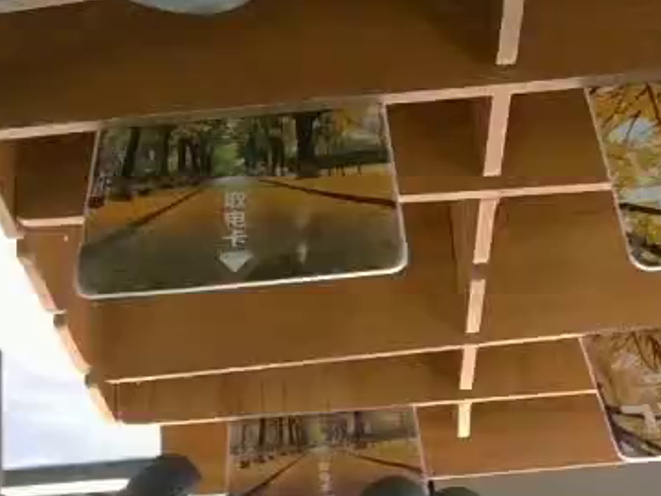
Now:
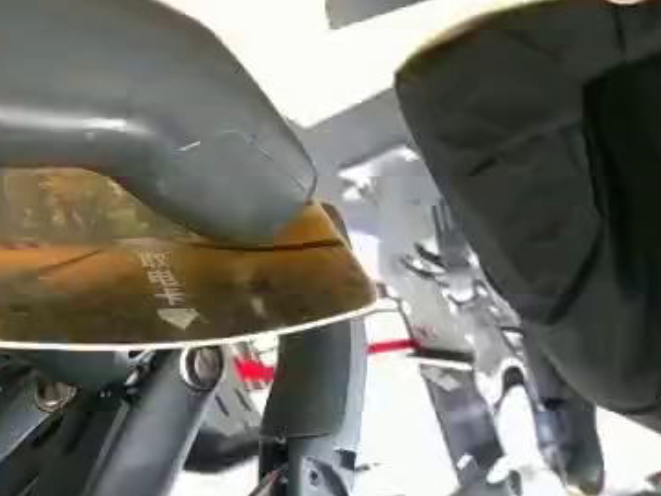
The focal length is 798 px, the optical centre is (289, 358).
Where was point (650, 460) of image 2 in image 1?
out of view
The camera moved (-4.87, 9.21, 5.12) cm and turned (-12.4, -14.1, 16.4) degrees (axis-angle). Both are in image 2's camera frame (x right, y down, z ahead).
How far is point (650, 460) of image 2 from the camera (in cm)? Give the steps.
In image 1: out of view, so can't triangulate
Depth ≈ 201.9 cm
